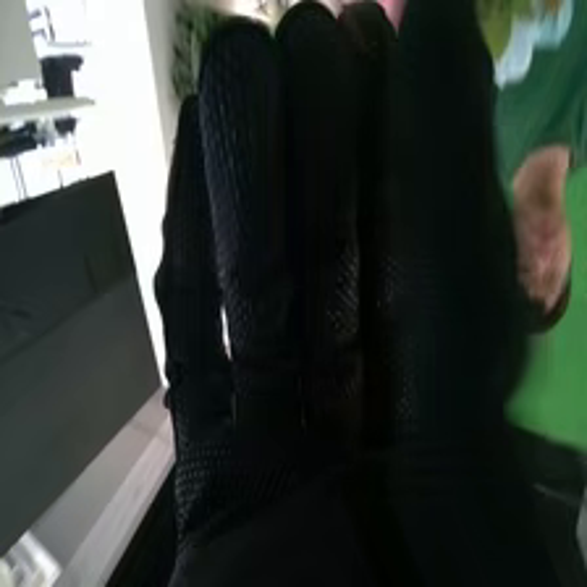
Query: Can you tell how far the surface at x=541, y=389 is from the camera?
(1) 2.3ft
(2) 3.9ft
Result: 2
Query: Work out how far the surface at x=127, y=132 is from the camera's viewpoint.
(1) 7.9ft
(2) 11.2ft
(3) 5.6ft
Result: 1
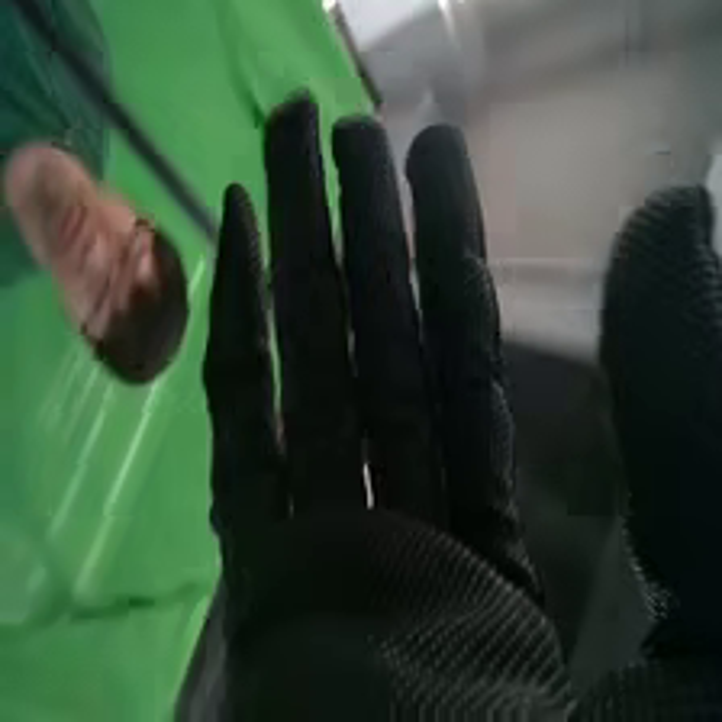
Query: Can you tell how far the surface at x=175, y=507 is from the camera?
(1) 16.7ft
(2) 7.8ft
(3) 3.7ft
Result: 3
Query: Work out how far the surface at x=204, y=559 is from the camera's viewpoint.
(1) 8.4ft
(2) 3.9ft
Result: 2
